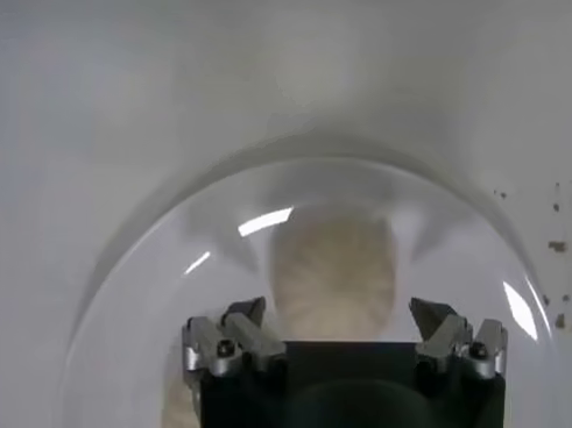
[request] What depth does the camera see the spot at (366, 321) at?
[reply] roughly 0.26 metres
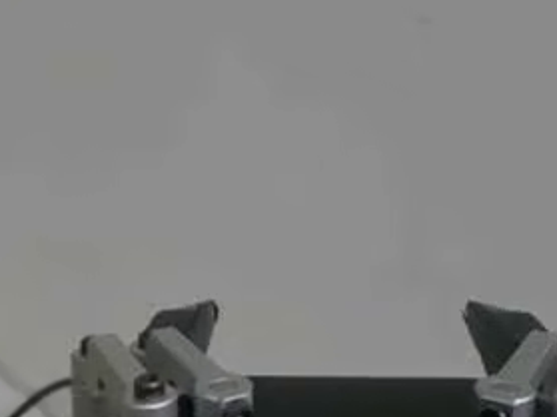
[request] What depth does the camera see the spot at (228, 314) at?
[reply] roughly 0.53 metres
